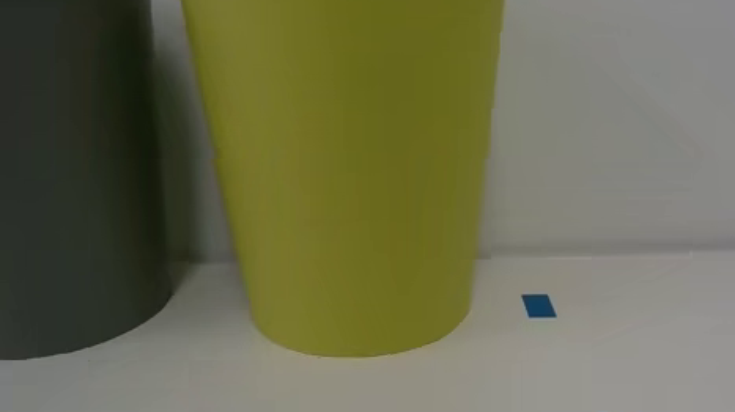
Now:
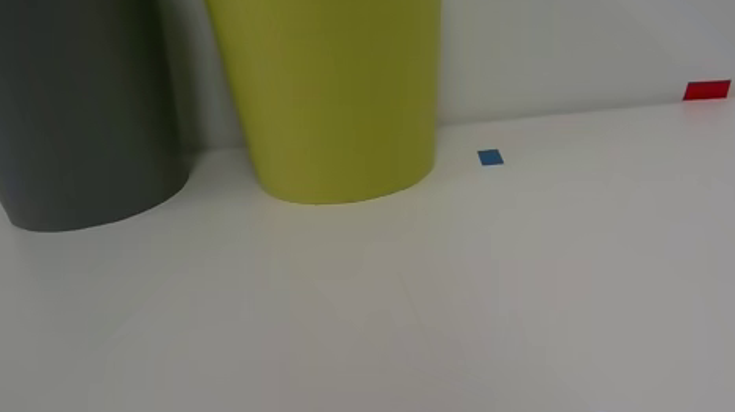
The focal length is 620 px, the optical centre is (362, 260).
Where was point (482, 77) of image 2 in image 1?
[530, 204]
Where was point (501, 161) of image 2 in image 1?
[551, 311]
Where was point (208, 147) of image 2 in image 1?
[205, 258]
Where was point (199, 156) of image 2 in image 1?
[192, 269]
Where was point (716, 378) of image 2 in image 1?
out of view
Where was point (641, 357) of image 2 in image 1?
out of view
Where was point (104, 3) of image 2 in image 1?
[81, 94]
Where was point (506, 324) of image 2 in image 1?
out of view
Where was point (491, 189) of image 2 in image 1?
[542, 353]
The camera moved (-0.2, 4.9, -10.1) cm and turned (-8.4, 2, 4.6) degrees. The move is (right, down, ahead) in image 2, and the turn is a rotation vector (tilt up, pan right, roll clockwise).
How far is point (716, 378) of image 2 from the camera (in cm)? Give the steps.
In image 1: out of view, so can't triangulate
Depth ≈ 27.7 cm
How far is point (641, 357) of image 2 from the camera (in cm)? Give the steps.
In image 1: out of view, so can't triangulate
Depth ≈ 29.5 cm
